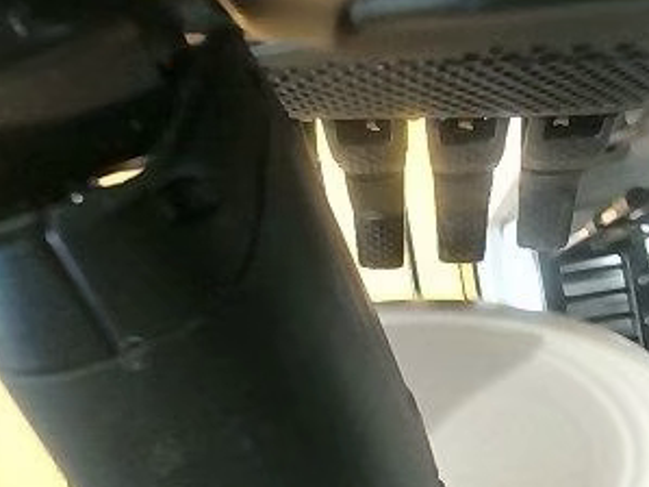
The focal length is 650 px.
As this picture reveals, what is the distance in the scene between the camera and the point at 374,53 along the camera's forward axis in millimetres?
64

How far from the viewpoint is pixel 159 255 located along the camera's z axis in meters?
0.052

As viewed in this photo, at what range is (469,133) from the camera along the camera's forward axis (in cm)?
12.8

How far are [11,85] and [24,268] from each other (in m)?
0.013

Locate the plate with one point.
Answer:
(571, 455)

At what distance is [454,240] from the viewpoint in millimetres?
167

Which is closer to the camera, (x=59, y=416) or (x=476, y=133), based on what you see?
(x=59, y=416)

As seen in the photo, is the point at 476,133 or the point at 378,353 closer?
the point at 378,353

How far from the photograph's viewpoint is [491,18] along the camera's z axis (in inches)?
2.18

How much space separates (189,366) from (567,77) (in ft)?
0.152

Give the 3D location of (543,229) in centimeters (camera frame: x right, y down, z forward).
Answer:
(5.0, -0.3, 14.9)

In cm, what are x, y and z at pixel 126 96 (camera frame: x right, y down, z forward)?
(-1.5, -1.1, 5.4)

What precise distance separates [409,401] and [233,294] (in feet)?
0.090

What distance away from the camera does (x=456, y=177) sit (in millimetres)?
144

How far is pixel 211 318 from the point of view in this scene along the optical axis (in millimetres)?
54

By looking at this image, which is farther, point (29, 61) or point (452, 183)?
point (452, 183)

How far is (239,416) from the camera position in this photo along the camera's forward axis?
0.186ft
